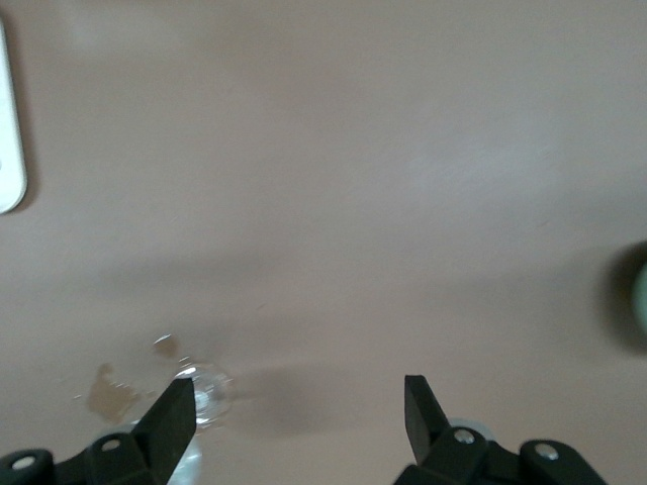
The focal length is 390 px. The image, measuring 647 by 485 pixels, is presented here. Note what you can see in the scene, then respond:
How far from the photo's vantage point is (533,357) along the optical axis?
1.435ft

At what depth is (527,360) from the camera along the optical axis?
0.44 m

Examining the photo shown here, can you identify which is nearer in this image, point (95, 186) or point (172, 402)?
point (172, 402)

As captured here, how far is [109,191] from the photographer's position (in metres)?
0.42

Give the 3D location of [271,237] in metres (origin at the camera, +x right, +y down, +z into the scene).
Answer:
(-0.059, -0.007, 0.425)

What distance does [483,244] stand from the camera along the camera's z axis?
1.404 feet

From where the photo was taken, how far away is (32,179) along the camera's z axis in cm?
41.7

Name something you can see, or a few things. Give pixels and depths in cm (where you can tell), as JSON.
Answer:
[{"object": "clear stemmed glass", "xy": [207, 394]}, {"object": "brown wet stain", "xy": [109, 391], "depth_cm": 43.4}]

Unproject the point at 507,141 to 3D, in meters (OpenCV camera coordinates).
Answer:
(0.197, -0.111, 0.421)

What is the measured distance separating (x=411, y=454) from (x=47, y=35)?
604 mm

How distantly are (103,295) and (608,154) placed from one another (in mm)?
574

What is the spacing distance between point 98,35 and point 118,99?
68 mm

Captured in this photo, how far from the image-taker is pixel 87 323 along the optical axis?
429 millimetres

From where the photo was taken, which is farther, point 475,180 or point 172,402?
point 475,180

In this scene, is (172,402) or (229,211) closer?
(172,402)

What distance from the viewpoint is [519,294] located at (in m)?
0.43

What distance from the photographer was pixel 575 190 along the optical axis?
1.394 feet

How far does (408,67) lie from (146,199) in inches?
12.42
